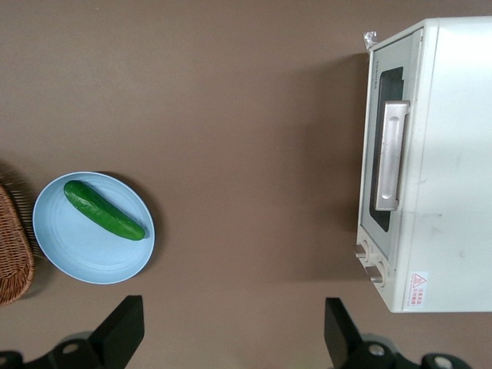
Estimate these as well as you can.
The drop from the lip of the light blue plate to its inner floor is 1.7 centimetres.
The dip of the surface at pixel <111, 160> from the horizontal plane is 0°.
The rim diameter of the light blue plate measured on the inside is 21.1 centimetres.
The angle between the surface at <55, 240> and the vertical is 69°.
